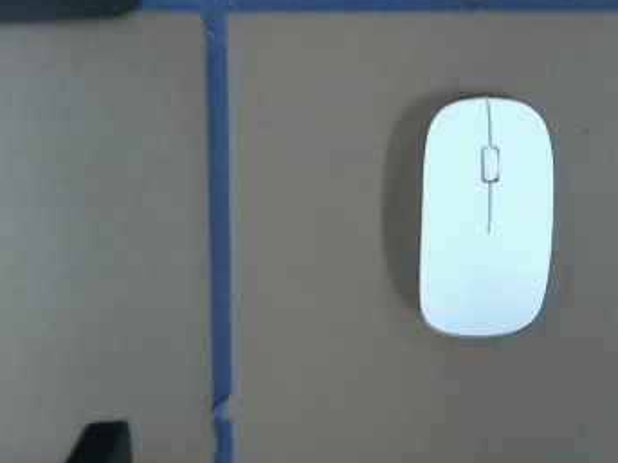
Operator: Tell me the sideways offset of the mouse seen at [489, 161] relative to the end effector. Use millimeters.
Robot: 59mm right
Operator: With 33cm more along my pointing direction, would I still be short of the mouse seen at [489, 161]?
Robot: no
